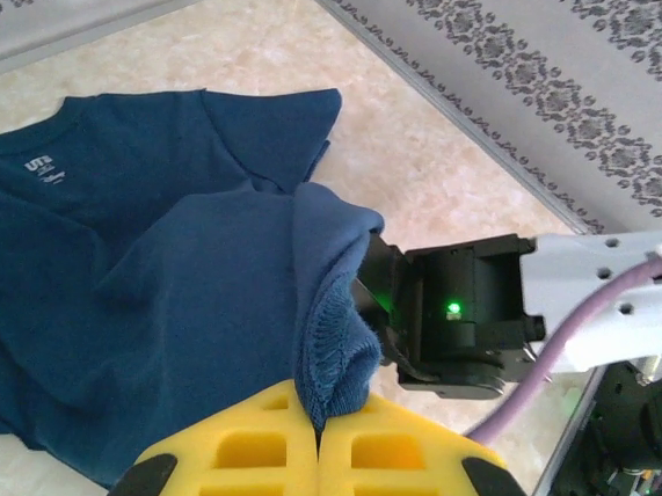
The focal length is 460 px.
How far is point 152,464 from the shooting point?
61 millimetres

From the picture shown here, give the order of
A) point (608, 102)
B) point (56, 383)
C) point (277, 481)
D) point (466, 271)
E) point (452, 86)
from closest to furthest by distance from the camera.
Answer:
point (277, 481)
point (466, 271)
point (56, 383)
point (608, 102)
point (452, 86)

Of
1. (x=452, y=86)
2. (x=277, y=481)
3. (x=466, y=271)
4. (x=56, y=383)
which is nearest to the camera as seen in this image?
(x=277, y=481)

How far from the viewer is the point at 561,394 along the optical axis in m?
0.518

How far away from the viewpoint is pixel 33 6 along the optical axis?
1.615 ft

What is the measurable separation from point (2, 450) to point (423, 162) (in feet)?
1.765

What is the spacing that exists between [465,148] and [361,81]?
177 millimetres

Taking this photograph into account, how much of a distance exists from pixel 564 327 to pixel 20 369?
1.272 feet

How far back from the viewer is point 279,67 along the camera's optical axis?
61.3cm

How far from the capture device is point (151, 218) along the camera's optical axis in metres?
0.449

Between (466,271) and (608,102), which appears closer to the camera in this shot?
(466,271)

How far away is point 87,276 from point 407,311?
0.970 feet

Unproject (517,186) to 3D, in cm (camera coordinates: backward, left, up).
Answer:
(-65.1, -26.4, 8.8)

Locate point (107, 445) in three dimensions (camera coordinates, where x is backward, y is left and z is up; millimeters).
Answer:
(-331, 165, -146)

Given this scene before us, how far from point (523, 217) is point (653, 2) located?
0.278 metres

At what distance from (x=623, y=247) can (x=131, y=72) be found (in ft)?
1.756

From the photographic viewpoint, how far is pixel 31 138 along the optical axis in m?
0.451

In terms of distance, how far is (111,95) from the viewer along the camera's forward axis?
1.637 feet

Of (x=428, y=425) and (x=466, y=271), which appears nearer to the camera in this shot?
(x=428, y=425)

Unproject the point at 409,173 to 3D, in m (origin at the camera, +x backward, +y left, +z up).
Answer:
(-0.598, -0.103, 0.098)

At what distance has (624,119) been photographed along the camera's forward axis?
23.90 inches

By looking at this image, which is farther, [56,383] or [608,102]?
[608,102]

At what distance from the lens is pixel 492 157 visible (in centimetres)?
67.1
